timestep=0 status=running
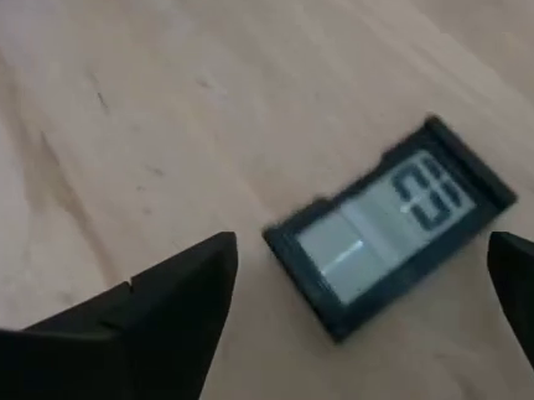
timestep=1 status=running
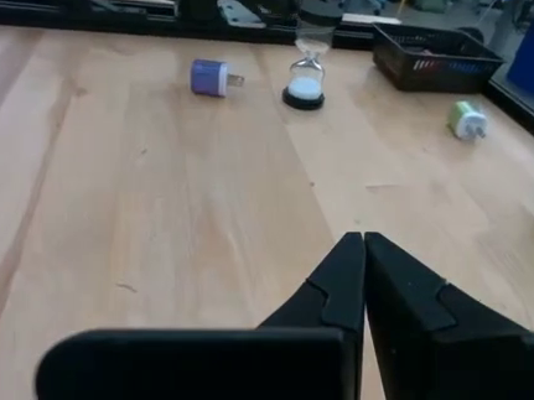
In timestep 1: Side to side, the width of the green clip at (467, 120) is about 0.038 m.
